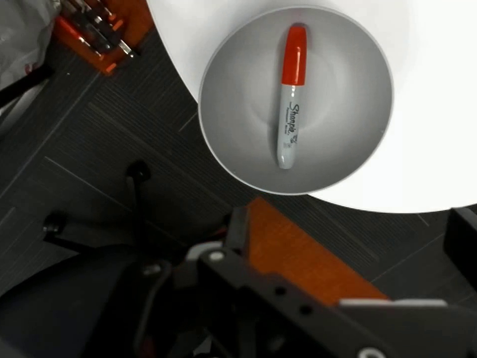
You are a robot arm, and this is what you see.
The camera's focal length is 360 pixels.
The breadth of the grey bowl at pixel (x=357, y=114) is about seventeen centimetres.
